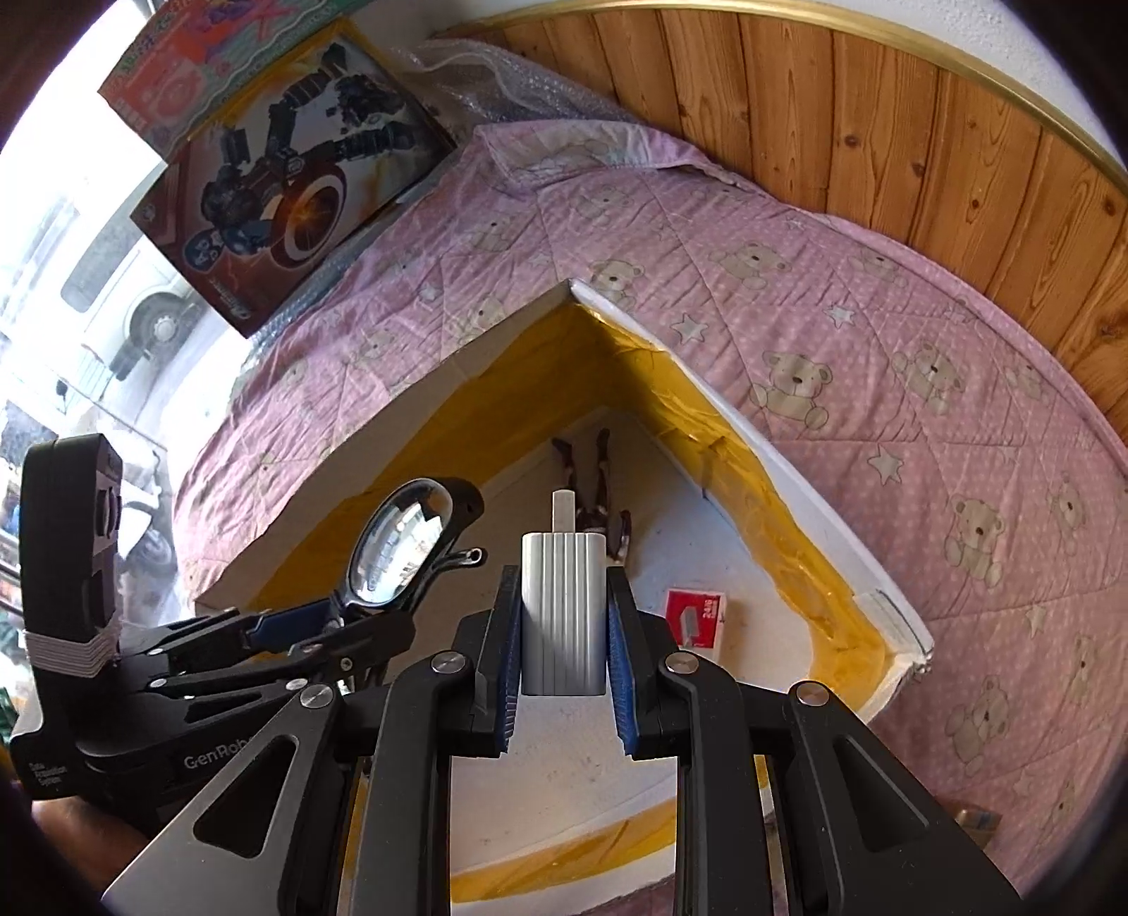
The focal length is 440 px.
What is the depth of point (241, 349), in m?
0.504
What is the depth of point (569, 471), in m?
0.284
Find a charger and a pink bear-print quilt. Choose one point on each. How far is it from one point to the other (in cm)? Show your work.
Charger: at (562, 561), depth: about 10.7 cm
Pink bear-print quilt: at (644, 227), depth: about 37.4 cm
Difference across the image: about 27.0 cm
Depth difference = 37.4 - 10.7 = 26.7 cm
Total distance = sqrt(difference across the image^2 + depth difference^2) = sqrt(27.0^2 + 26.7^2) = 38.0 cm
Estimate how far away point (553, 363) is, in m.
0.237
